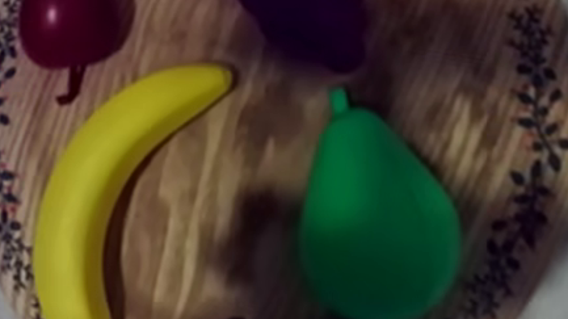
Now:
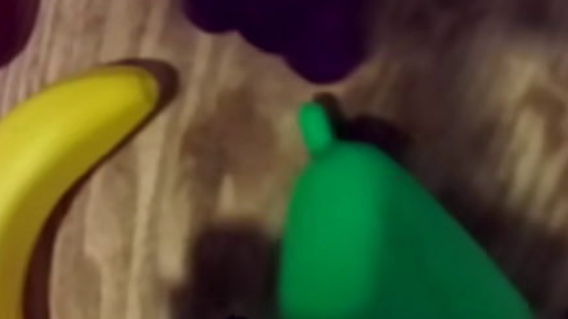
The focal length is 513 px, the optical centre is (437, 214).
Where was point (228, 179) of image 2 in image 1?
[271, 139]
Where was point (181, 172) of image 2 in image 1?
[238, 136]
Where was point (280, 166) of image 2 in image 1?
[305, 131]
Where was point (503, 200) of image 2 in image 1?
[445, 152]
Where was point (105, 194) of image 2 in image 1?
[180, 152]
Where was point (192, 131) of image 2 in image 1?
[246, 109]
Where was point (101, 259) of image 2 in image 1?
[171, 198]
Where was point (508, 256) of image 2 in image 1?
[451, 187]
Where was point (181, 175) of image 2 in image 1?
[238, 138]
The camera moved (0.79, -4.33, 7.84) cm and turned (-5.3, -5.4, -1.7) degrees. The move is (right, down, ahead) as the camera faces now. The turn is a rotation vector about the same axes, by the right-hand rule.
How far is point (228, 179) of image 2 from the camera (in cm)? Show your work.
Match in image 1: (271, 139)
Lens distortion: too large to triangulate
Depth by eye ≈ 13.3 cm
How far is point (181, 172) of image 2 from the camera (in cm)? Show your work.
Match in image 1: (238, 136)
Lens distortion: too large to triangulate
Depth by eye ≈ 13.2 cm
